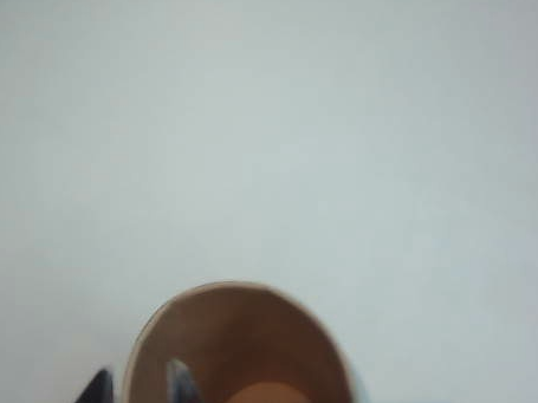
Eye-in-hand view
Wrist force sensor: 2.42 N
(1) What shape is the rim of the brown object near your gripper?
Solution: Rounded, like a circle
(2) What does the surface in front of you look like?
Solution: Plain, pale grey-white
(3) Identify whether the tan paper cup @ <242, 369> is left or right of the gripper in the image.
Solution: Measured against the claw, the tan paper cup @ <242, 369> lies right.
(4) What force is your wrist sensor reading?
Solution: My wrist force sensor reads 2.42 N.
(5) Given the gripper's current pointing direction, how far ahead of the fingertips is the tan paper cup @ <242, 369>? No need to be exact.
Solution: The forward offset of the tan paper cup @ <242, 369> from the gripper's fingertips along the tool axis is 9 cm.
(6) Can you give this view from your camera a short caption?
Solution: Gripper at a brown cup-like container
